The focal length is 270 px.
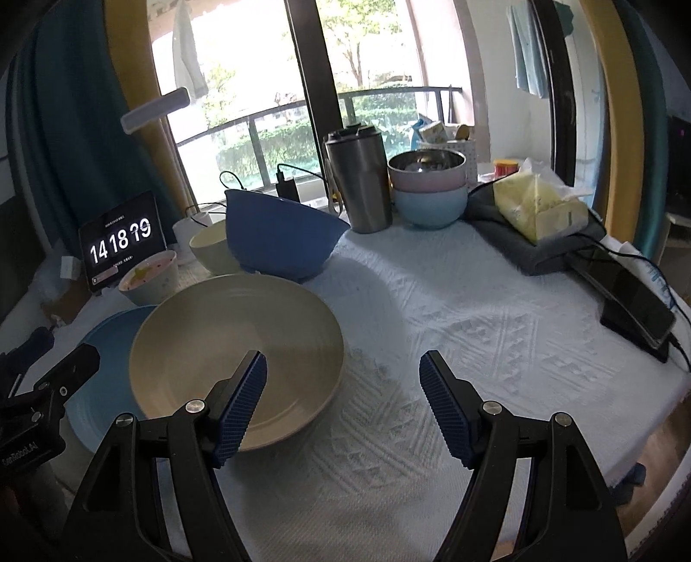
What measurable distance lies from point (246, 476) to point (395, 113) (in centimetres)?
224.1

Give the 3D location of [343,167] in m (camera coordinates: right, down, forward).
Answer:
(0.002, -0.165, 0.359)

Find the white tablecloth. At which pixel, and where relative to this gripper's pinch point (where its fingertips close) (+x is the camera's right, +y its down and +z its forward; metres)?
(496, 346), offset (0.127, 0.016, 0.060)

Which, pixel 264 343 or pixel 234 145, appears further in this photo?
pixel 234 145

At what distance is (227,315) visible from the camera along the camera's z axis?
25.3cm

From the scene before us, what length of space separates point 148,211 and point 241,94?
1641 millimetres

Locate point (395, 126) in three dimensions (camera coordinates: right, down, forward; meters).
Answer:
(0.424, -1.236, 1.829)

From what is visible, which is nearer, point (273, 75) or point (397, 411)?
point (397, 411)

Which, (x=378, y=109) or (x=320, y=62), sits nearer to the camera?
(x=320, y=62)

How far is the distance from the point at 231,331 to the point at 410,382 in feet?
0.567

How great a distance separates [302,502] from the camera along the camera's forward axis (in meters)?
0.124

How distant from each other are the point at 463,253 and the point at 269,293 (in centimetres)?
23.5

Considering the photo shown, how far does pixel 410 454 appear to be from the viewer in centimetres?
14.1

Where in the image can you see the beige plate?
(242, 350)

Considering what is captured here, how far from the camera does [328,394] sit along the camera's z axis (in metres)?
0.167

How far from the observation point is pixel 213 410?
0.238ft

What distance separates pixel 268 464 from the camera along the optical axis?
0.149 m

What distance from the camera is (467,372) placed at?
0.587ft

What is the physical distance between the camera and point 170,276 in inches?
13.67
